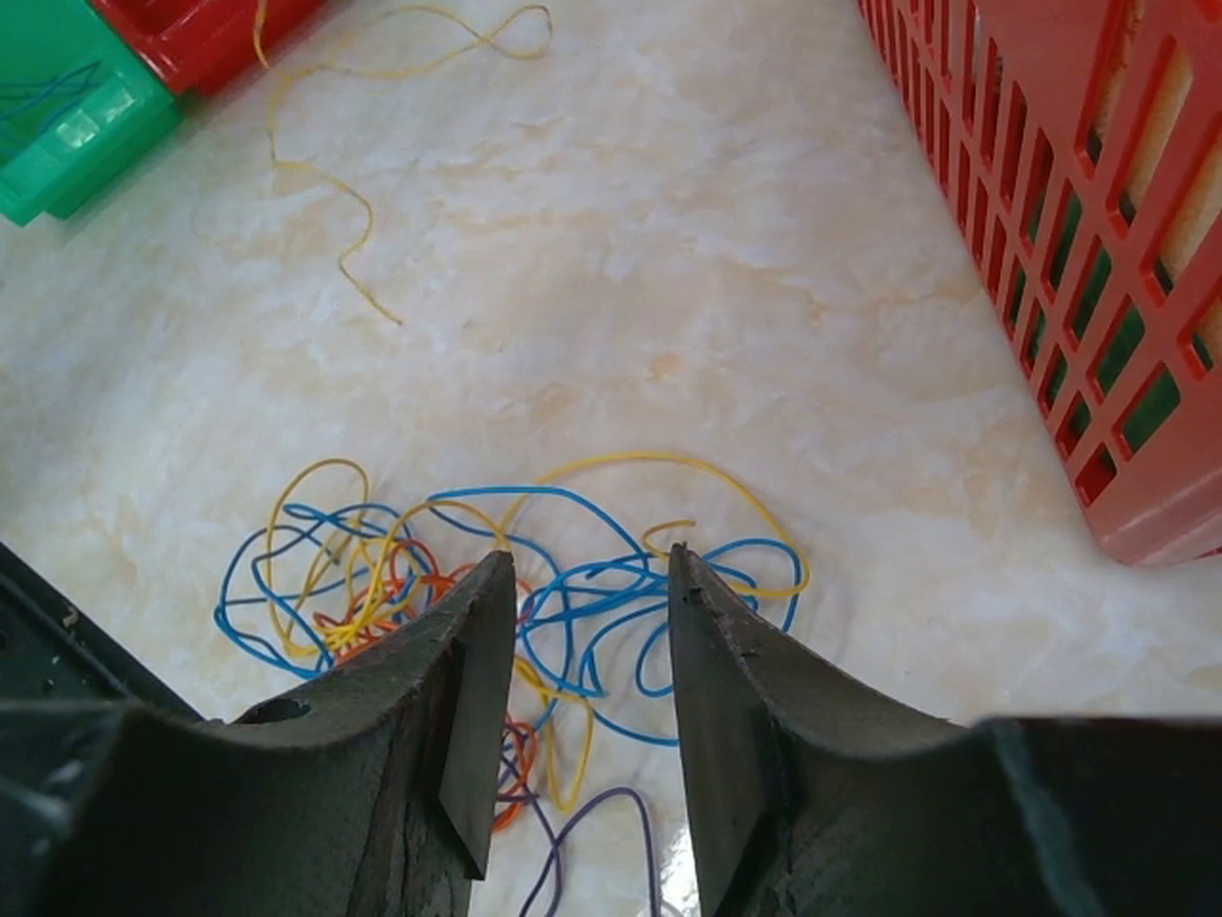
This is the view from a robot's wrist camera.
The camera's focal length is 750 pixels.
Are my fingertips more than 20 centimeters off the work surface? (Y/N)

N

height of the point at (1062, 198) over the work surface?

10.2 centimeters

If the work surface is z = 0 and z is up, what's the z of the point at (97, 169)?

2.0 centimeters

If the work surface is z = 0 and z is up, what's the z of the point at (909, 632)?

0.0 centimeters

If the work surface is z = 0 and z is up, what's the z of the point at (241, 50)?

1.8 centimeters

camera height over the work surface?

25.0 centimeters

